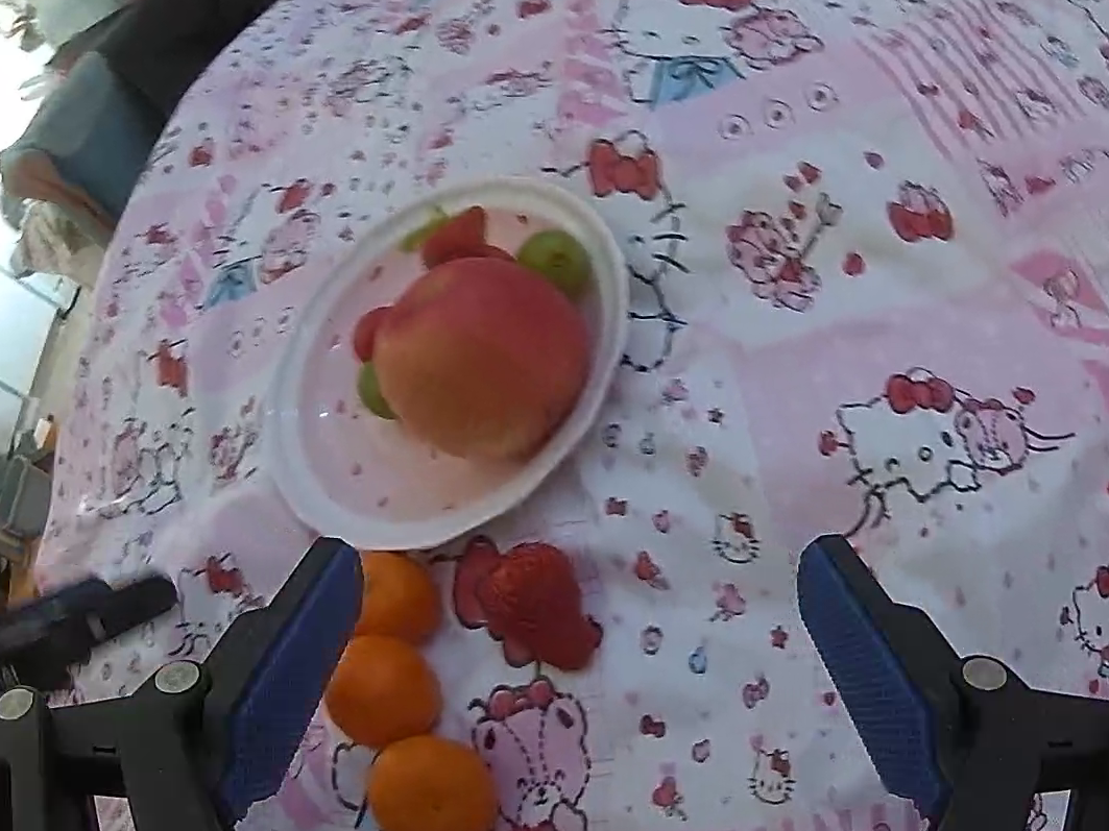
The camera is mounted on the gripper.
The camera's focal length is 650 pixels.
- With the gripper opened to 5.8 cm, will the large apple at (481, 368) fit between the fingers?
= No.
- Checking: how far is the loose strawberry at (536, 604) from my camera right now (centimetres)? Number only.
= 20.6
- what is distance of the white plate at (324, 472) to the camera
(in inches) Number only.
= 11.7
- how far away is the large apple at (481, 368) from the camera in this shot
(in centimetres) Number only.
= 22.9
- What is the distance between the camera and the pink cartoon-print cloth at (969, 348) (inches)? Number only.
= 7.6
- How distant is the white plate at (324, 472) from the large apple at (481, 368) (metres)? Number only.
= 0.124
